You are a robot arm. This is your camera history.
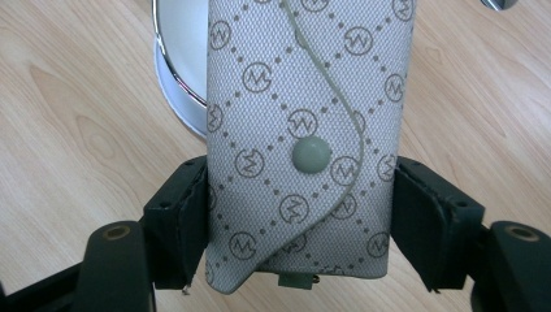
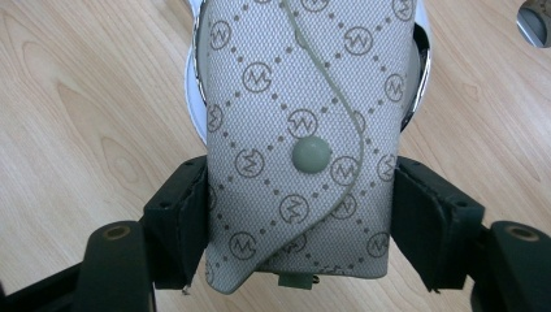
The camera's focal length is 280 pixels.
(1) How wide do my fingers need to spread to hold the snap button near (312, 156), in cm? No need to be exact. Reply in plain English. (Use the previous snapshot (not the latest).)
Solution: Width-wise, the snap button near (312, 156) comes in at 1 cm.
